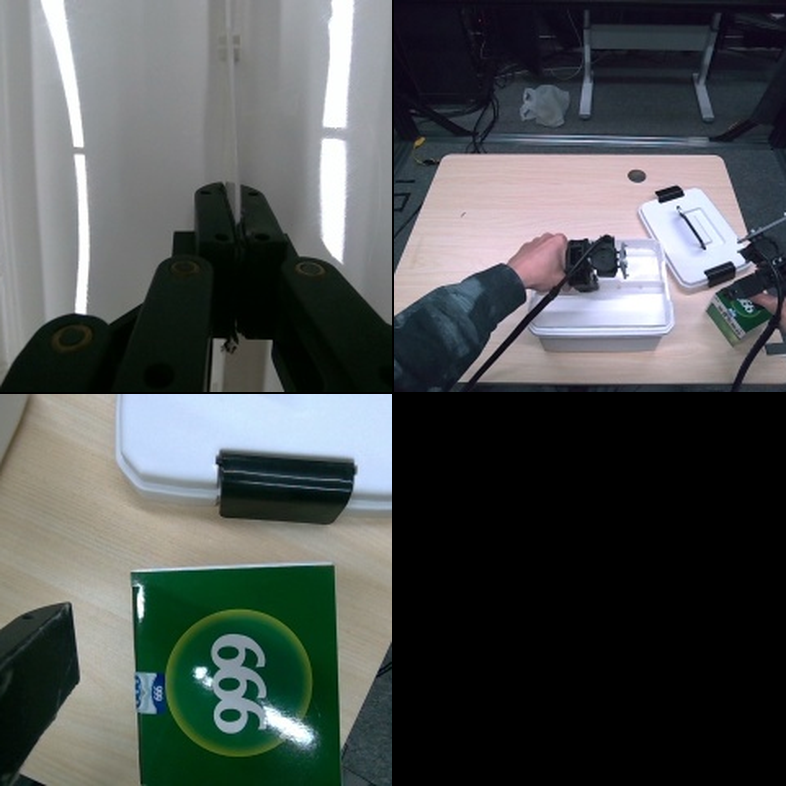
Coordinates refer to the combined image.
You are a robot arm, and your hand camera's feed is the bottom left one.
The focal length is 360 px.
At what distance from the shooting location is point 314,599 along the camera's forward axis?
0.420 ft

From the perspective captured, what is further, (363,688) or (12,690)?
(363,688)

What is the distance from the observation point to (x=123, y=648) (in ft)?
0.680

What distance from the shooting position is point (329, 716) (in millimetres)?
129

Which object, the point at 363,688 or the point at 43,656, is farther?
the point at 363,688

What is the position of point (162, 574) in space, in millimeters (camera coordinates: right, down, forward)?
(-12, -6, 130)

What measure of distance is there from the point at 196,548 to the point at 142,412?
75mm

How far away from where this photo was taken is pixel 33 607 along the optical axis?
210mm

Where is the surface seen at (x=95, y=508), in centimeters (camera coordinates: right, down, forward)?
(-5.8, -4.7, 20.8)

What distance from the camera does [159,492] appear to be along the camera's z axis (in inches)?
7.53

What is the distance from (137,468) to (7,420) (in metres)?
0.078

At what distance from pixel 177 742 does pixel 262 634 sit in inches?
1.98

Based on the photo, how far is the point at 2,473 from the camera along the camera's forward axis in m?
0.210

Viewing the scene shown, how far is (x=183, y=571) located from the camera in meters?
0.129

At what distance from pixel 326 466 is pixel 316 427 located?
0.82 inches

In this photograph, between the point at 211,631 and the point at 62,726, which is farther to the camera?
the point at 62,726

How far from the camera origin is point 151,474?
0.181 metres
